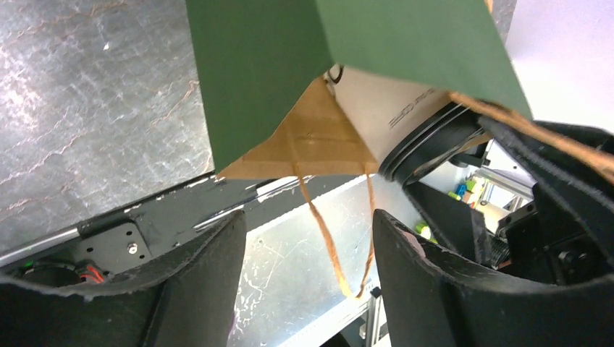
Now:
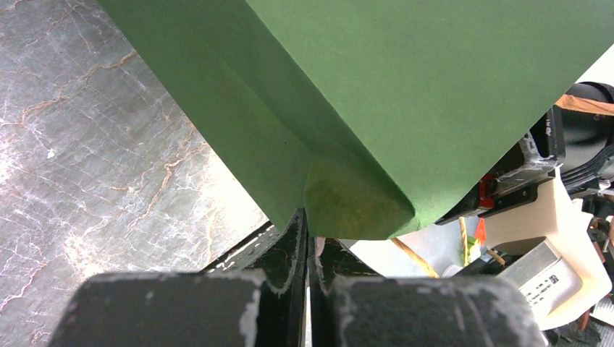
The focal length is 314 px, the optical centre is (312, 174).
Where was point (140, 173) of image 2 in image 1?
[169, 82]
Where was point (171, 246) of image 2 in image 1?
[179, 149]
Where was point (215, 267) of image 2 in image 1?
[209, 177]
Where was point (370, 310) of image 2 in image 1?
on the gripper
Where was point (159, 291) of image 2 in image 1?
on the gripper
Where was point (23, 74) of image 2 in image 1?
out of view
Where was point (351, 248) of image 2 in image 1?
[322, 196]
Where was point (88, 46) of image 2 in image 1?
out of view
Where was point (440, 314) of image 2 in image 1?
on the gripper
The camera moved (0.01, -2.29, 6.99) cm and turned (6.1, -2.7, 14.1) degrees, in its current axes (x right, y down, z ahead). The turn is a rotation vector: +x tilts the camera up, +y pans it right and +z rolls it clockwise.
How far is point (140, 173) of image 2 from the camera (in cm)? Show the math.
Same point in image 1: (169, 82)
Lens distortion: small
With the camera's turn undone = (169, 82) rotated by (-6.1, 2.7, -14.1) degrees = (176, 152)
Parallax in x = 176 - 140 = 36 px
Pixels from centre = 176 - 312 = -136 px
Depth = (focal length · move right - pixels from centre · move ahead) / parallax = (314 · 0.01 - (-136) · 6.99) / 36 = (3.14 - (-950.64)) / 36 = 953.78 / 36 = 26.5 cm
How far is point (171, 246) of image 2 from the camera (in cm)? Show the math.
Same point in image 1: (179, 149)
Lens distortion: small
With the camera's turn undone = (179, 149) rotated by (-6.1, 2.7, -14.1) degrees = (198, 213)
Parallax in y = 213 - 246 = -33 px
Pixels from centre = 213 - 174 = 39 px
Depth = (focal length · move down - pixels from centre · move ahead) / parallax = (314 · (-2.29) - 39 · 6.99) / (-33) = (-719.06 - 272.61) / (-33) = -991.67 / (-33) = 30.1 cm
